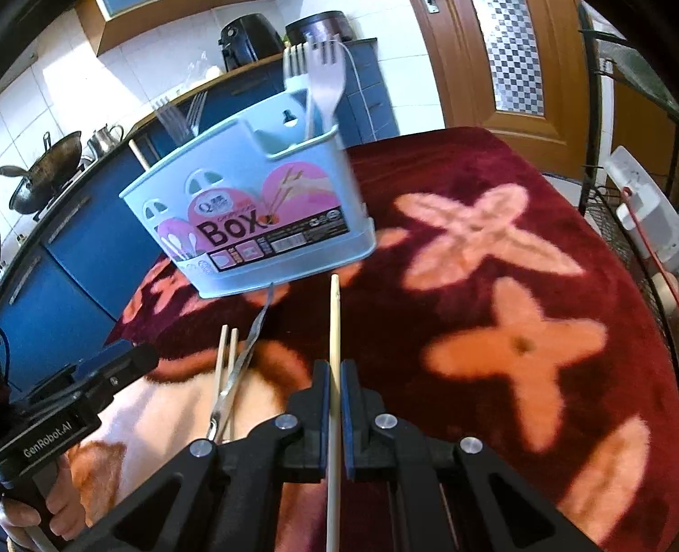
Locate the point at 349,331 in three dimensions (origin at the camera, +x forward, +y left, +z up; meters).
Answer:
(0.173, -0.007, -0.035)

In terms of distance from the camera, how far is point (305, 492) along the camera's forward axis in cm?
10.7

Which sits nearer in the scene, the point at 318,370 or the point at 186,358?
the point at 318,370

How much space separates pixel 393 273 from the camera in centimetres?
20.3

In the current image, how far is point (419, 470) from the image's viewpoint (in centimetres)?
5.5

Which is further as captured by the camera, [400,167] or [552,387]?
[400,167]

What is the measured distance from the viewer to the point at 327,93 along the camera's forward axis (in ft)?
0.533

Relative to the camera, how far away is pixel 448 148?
32.9 cm

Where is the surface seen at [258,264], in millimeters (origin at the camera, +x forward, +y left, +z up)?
(228, 69, 11)

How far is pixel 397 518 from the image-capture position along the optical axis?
45mm

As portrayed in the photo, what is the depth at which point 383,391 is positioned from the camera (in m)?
0.136

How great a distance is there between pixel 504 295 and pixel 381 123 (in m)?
1.433

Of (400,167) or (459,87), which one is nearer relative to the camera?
(400,167)

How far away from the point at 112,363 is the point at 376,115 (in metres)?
1.485

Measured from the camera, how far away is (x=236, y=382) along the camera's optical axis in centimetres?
15.9

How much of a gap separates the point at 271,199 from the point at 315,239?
4.8cm

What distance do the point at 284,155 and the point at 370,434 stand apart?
0.162 m
